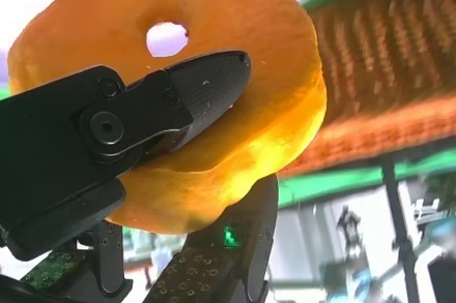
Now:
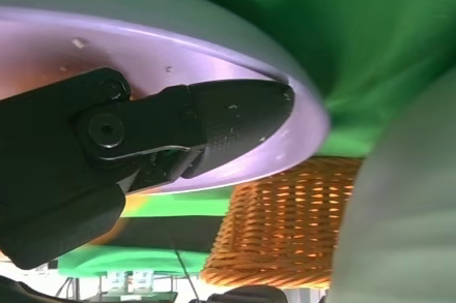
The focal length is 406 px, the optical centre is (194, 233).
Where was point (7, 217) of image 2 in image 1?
on the gripper
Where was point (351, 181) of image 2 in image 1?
[413, 0]
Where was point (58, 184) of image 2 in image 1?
on the gripper
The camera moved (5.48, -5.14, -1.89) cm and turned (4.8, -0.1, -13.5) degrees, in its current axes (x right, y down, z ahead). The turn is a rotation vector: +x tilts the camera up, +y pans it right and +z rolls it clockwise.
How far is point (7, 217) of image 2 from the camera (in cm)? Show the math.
Match in image 1: it moves with the camera, so can't triangulate
Depth by eye: about 7.0 cm
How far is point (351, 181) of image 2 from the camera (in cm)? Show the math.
Match in image 1: (413, 0)
Lens distortion: too large to triangulate
Depth by eye: about 27.1 cm
